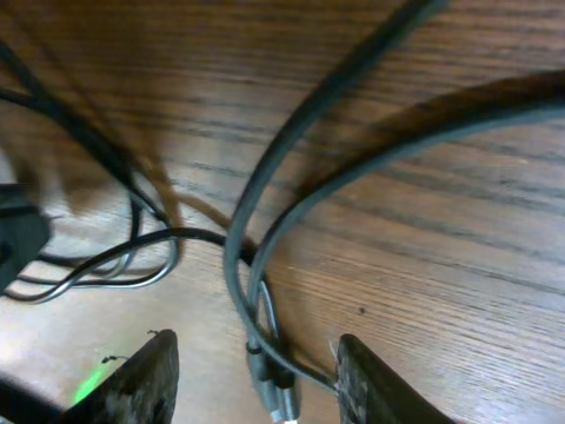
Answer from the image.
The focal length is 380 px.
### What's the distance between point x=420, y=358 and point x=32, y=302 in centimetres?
Approx. 21.7 centimetres

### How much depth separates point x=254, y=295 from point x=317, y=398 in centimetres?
Approx. 3.5 centimetres

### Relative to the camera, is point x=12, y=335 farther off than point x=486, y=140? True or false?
True

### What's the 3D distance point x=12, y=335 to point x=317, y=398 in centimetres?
Approx. 25.4 centimetres

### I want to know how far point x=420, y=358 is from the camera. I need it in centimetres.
Approx. 12.0 centimetres

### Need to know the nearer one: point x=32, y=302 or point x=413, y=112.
Point x=413, y=112

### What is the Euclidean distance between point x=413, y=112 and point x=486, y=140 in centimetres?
Approx. 1.5 centimetres

